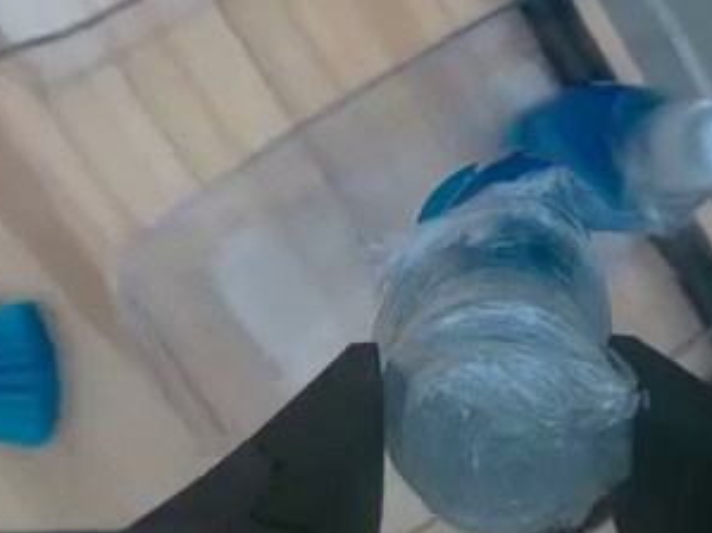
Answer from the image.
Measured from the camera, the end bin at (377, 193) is 38.9 cm away.
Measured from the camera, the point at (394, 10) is 38.4 cm away.
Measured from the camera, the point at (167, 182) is 38.1 cm away.
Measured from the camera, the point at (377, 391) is 8.8 cm away.
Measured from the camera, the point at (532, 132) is 33.7 cm away.
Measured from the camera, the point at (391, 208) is 39.0 cm away.
